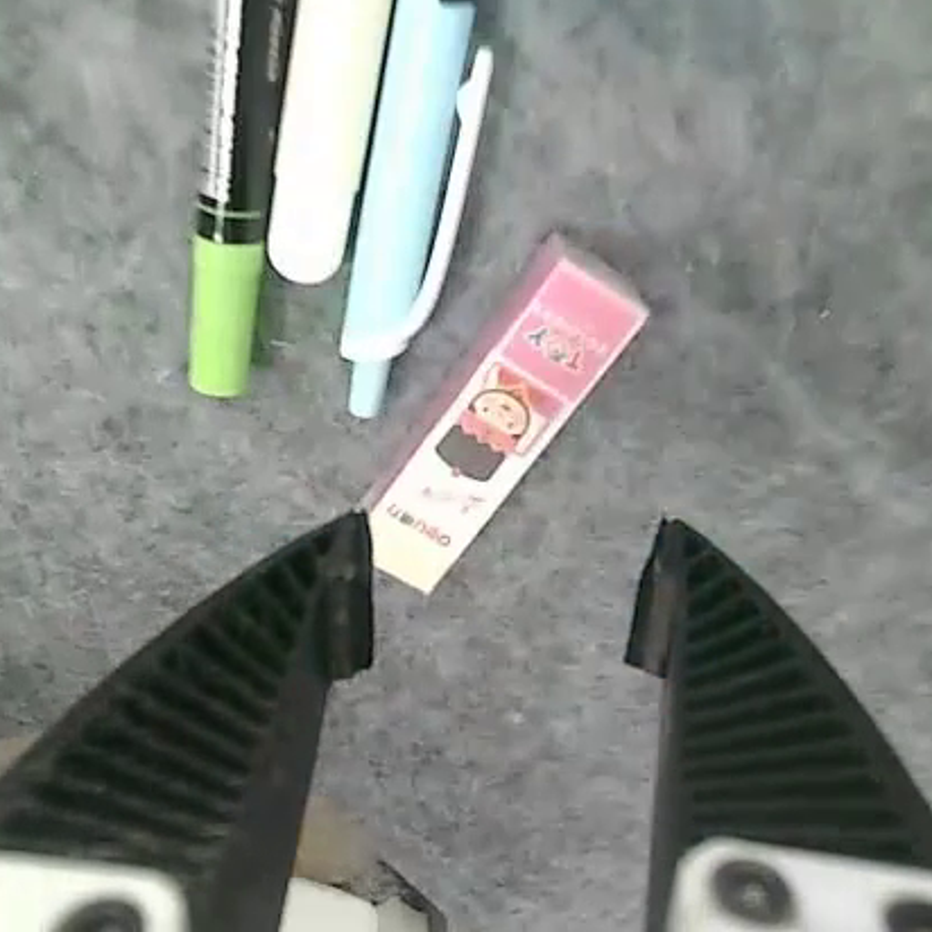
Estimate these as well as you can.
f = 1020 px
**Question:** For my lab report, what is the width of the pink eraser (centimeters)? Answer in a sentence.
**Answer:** The real width of the pink eraser is roughly 1.8 centimetres.

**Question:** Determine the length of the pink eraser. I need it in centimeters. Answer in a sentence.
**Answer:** In the real world, the longest dimension of the pink eraser is about 6.1 centimetres.

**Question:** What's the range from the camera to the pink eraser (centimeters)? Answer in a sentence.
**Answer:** From where the picture was taken, the pink eraser is about 15.2 centimetres away.

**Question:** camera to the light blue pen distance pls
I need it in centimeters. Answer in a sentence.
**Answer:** The depth of the light blue pen is 14.9 centimetres.

